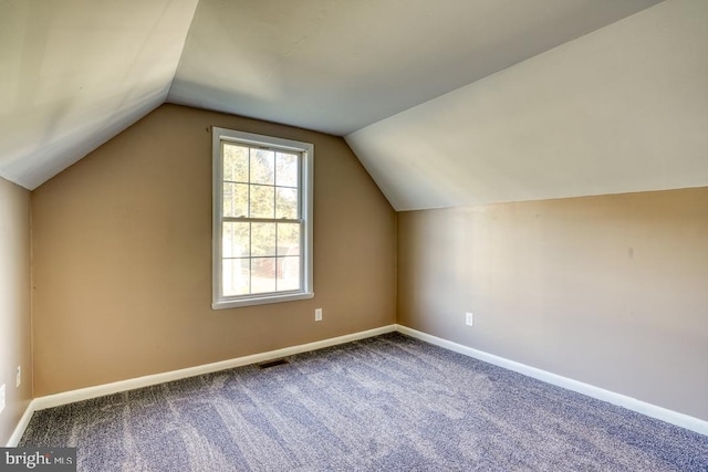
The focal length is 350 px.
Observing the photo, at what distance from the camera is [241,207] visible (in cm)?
334

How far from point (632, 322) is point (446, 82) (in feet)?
7.03

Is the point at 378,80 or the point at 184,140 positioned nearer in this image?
the point at 378,80

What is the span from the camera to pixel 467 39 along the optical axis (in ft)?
6.29

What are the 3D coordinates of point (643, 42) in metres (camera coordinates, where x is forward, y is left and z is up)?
(1.74, -1.42, 0.95)

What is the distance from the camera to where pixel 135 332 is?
110 inches

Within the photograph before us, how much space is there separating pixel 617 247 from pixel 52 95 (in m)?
3.39

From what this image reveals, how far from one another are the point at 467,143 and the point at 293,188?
5.76 feet

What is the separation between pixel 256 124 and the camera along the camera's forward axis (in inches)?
132

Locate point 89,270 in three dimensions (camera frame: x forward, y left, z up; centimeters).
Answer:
(264, 198, -26)

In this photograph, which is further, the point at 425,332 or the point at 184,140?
the point at 425,332

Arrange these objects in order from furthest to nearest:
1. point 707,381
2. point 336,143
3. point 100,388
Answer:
point 336,143
point 100,388
point 707,381

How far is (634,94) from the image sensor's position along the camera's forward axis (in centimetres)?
197

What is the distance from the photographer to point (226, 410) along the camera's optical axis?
8.05 ft

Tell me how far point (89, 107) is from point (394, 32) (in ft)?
5.36

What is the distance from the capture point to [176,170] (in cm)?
298

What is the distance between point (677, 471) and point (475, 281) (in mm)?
1938

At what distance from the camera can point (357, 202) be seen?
4.08 meters

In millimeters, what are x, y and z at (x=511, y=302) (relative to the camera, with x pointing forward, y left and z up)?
(3244, -1447, -609)

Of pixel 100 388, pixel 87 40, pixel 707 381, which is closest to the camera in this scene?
pixel 87 40

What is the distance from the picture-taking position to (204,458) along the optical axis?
1.95m

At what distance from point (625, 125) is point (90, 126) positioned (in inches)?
126

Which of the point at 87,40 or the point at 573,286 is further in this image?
the point at 573,286
